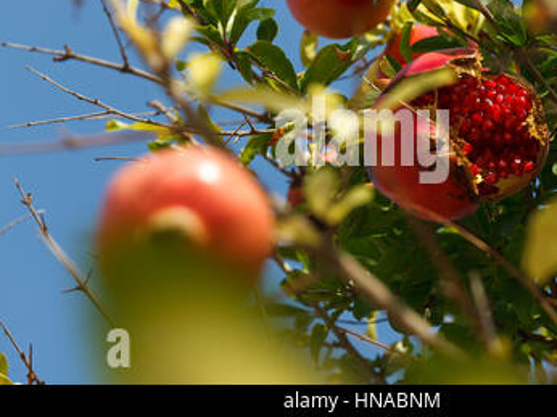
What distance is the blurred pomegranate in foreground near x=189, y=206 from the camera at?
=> The camera is 502 millimetres from the blurred pomegranate in foreground near x=189, y=206.
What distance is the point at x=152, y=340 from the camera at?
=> The camera is 473 millimetres from the point at x=152, y=340.
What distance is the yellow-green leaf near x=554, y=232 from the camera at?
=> The camera is 490 millimetres from the yellow-green leaf near x=554, y=232.
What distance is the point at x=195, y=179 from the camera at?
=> The camera is 508 millimetres from the point at x=195, y=179.
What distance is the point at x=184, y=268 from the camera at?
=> The camera is 490 millimetres from the point at x=184, y=268.
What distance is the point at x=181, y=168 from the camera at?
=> The camera is 512 millimetres from the point at x=181, y=168.
